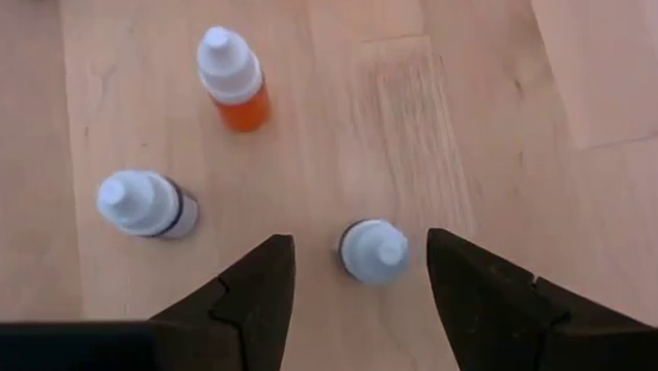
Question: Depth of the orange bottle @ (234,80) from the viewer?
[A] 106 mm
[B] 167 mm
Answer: A

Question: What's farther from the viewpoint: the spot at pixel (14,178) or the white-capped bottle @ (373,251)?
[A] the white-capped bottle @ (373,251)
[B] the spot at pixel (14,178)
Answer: B

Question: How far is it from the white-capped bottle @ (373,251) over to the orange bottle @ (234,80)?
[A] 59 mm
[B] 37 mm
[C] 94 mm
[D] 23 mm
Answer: A

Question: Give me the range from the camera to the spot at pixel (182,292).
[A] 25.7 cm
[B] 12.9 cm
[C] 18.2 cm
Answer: B

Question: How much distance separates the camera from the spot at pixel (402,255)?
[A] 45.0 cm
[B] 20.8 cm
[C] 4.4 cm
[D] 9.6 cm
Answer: D

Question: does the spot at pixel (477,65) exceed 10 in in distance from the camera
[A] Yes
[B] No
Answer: B

